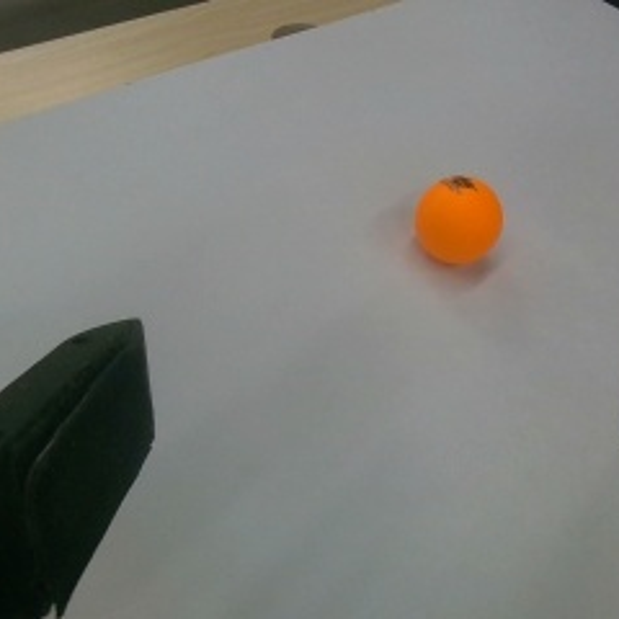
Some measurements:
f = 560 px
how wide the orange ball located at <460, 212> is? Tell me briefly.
The estimated width of the orange ball located at <460, 212> is 3.7 cm.
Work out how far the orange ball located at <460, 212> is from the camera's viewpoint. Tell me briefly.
The distance from the camera to the orange ball located at <460, 212> is 24.3 cm.
